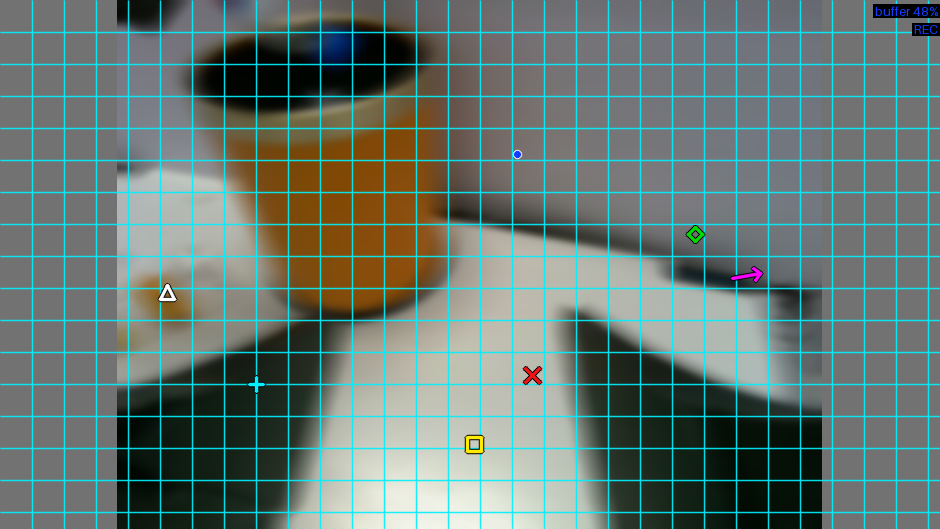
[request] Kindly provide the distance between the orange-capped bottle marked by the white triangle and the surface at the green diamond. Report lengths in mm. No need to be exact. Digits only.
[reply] 655
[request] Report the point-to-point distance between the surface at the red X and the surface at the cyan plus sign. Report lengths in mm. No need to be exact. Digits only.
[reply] 406
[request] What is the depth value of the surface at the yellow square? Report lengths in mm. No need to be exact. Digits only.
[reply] 421
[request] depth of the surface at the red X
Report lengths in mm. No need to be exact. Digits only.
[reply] 472
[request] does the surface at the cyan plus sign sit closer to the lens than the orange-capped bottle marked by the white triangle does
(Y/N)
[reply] Y.
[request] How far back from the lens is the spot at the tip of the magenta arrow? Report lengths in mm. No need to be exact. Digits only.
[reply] 572
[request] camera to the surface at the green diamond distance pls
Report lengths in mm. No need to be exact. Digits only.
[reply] 563
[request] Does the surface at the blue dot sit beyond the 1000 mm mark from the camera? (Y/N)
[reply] N.
